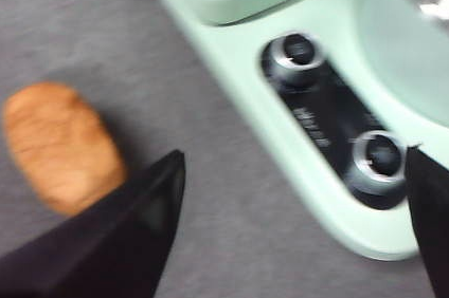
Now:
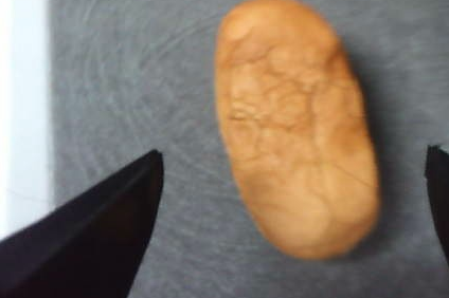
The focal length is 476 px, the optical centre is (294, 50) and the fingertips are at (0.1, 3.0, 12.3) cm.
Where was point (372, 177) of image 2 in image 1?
[111, 150]
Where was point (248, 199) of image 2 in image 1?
[41, 190]
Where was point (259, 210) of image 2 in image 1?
[49, 191]
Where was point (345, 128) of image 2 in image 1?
[88, 132]
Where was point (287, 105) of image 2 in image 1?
[52, 133]
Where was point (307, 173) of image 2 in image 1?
[72, 161]
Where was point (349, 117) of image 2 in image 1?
[90, 127]
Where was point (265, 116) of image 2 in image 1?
[40, 143]
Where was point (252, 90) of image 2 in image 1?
[30, 133]
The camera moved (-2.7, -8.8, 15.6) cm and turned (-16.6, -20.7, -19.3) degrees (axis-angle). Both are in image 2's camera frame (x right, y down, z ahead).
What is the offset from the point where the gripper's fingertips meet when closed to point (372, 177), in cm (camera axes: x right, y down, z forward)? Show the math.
Same point in image 1: (111, 150)
Lens distortion: small
Without the rotation = (111, 150) rotated by (16.6, 20.7, 19.3) degrees = (291, -24)
Shift in y = -24 - 177 = -201 px
Pixels from centre = -24 - 50 = -74 px
Depth = (focal length · move down - pixels from centre · move ahead) / shift = (476 · (-8.8) - (-74) · 15.6) / (-201) = (-4188.8 - (-1154.4)) / (-201) = -3034.4 / (-201) = 15.1 cm
Right of the camera = (x - centre x) · depth / focal length = (372 - 294) · 15.1 / 476 = 2.5 cm
Down from the camera = (y - centre y) · depth / focal length = (177 - 50) · 15.1 / 476 = 4.0 cm
From the fingertips = (right, down, depth) - fingertips = (2.5, 4.0, 15.1) - (0.1, 3.0, 12.3) = (2.4, 1.0, 2.8) cm
If I closed now, would that point be between the fingertips? no
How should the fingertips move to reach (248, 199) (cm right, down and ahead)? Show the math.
Same point in image 1: (41, 190)
Lens distortion: small
Without the rotation = (41, 190) rotated by (16.6, 20.7, 19.3) degrees = (229, -10)
Shift in y = -10 - 199 = -209 px
Pixels from centre = -10 - 50 = -60 px
Depth = (focal length · move down - pixels from centre · move ahead) / shift = (476 · (-8.8) - (-60) · 15.6) / (-209) = (-4188.8 - (-936)) / (-209) = -3252.8 / (-209) = 15.6 cm
Right of the camera = (x - centre x) · depth / focal length = (248 - 294) · 15.6 / 476 = -1.5 cm
Down from the camera = (y - centre y) · depth / focal length = (199 - 50) · 15.6 / 476 = 4.9 cm
From the fingertips = (right, down, depth) - fingertips = (-1.5, 4.9, 15.6) - (0.1, 3.0, 12.3) = (-1.6, 1.9, 3.3) cm
If I closed now, would that point be between the fingertips? no
